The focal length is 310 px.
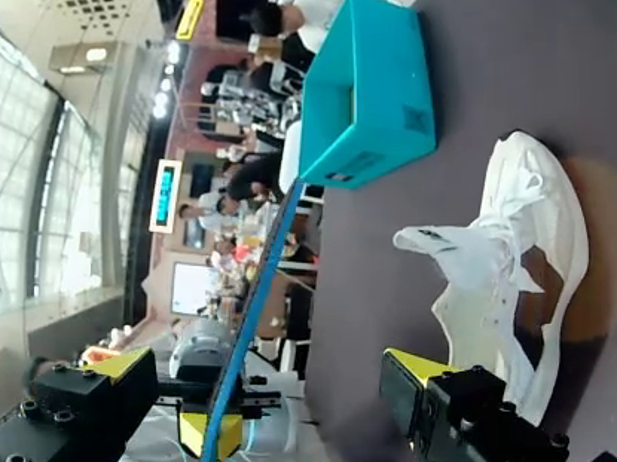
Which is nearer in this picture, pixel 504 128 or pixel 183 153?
pixel 504 128

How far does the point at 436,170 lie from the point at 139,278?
7.133 m

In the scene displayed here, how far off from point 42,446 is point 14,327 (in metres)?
6.264

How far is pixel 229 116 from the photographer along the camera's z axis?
5.018 metres

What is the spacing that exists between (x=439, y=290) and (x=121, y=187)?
22.651 feet

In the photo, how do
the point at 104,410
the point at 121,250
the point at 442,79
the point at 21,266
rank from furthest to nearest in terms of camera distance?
the point at 121,250 > the point at 21,266 > the point at 442,79 > the point at 104,410

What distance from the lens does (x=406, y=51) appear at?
451 mm

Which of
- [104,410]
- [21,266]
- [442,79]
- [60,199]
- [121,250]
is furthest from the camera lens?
[121,250]

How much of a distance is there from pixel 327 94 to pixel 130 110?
630.2cm

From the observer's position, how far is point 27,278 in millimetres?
4010

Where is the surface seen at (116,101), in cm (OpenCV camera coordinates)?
(-389.4, -276.7, 523.3)

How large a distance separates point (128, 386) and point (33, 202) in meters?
6.705

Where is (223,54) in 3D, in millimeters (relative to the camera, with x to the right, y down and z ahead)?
(-1666, -3746, 5662)

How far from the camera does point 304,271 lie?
2.883 metres

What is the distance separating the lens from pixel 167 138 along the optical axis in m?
6.068

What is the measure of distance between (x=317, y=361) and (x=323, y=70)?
0.813 metres

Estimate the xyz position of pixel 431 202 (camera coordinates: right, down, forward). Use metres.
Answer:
(0.191, -0.044, 0.456)

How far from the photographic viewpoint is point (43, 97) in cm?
424.1

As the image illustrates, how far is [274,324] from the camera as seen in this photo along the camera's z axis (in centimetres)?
271.4

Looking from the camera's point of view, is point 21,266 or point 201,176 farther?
point 201,176

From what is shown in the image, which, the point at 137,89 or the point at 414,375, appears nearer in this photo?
the point at 414,375

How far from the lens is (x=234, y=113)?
4885mm

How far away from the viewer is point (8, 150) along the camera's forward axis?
3.492 metres
